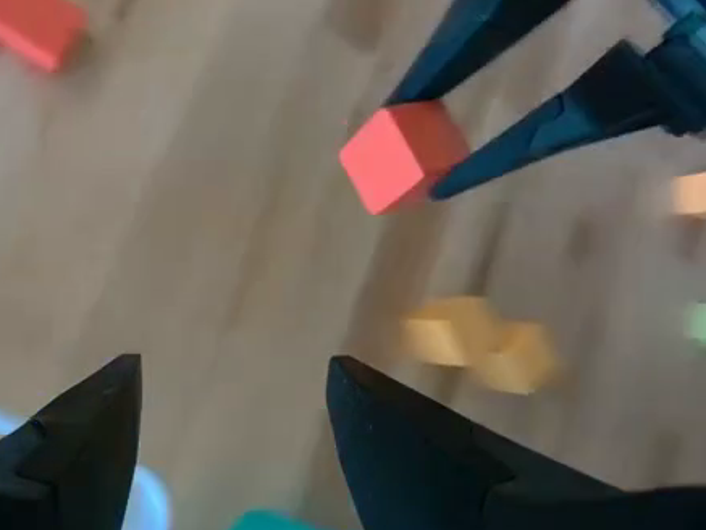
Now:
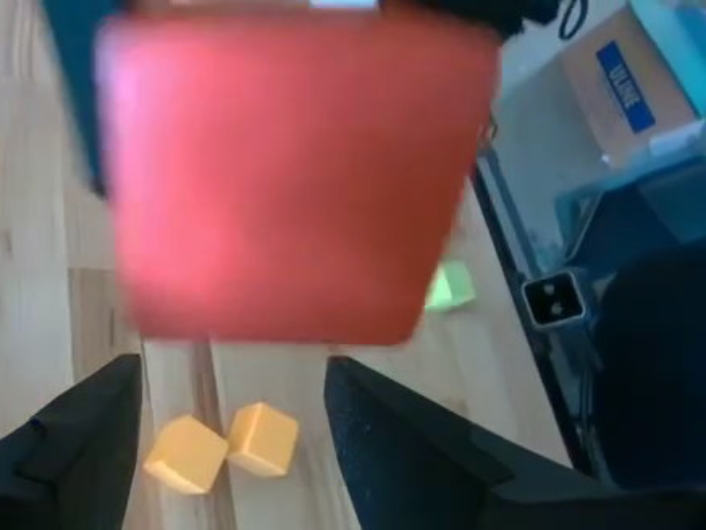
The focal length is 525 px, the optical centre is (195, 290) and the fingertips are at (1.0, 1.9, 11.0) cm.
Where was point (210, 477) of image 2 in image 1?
[474, 358]
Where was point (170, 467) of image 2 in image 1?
[444, 330]
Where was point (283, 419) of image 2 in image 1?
[542, 349]
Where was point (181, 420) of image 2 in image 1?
[468, 299]
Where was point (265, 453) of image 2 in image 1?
[523, 366]
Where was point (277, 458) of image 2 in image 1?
[528, 376]
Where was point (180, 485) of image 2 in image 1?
[442, 350]
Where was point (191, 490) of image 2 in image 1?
[448, 360]
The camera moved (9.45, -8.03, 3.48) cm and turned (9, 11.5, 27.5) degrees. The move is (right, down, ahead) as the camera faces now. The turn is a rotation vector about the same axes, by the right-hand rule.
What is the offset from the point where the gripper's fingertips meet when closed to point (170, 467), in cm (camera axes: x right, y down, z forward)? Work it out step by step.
Match in image 1: (444, 330)
Lens distortion: small
With the camera's turn undone = (444, 330) rotated by (-9, -11.5, -27.5) degrees = (339, 316)
Parallax in x = 339 - 170 = 169 px
Pixels from centre = 339 - 195 = 144 px
Depth = (focal length * move right - pixels from centre * move ahead) / parallax = (525 * 9.45 - 144 * 3.48) / 169 = (4961.25 - 501.12) / 169 = 4460.13 / 169 = 26.4 cm
Right of the camera = (x - centre x) * depth / focal length = (170 - 195) * 26.4 / 525 = -1.3 cm
Down from the camera = (y - centre y) * depth / focal length = (467 - 290) * 26.4 / 525 = 8.9 cm
From the fingertips = (right, down, depth) - fingertips = (-1.3, 8.9, 26.4) - (1.0, 1.9, 11.0) = (-2.3, 7.0, 15.4) cm
Between the fingers? no
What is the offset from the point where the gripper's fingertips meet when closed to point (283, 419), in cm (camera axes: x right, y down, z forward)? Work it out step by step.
Match in image 1: (542, 349)
Lens distortion: small
With the camera's turn undone = (542, 349) rotated by (-9, -11.5, -27.5) degrees = (419, 292)
Parallax in x = 419 - 283 = 136 px
Pixels from centre = 419 - 195 = 224 px
Depth = (focal length * move right - pixels from centre * move ahead) / parallax = (525 * 9.45 - 224 * 3.48) / 136 = (4961.25 - 779.52) / 136 = 4181.73 / 136 = 30.7 cm
Right of the camera = (x - centre x) * depth / focal length = (283 - 195) * 30.7 / 525 = 5.1 cm
Down from the camera = (y - centre y) * depth / focal length = (419 - 290) * 30.7 / 525 = 7.5 cm
From the fingertips = (right, down, depth) - fingertips = (5.1, 7.5, 30.7) - (1.0, 1.9, 11.0) = (4.1, 5.6, 19.7) cm
Between the fingers? no
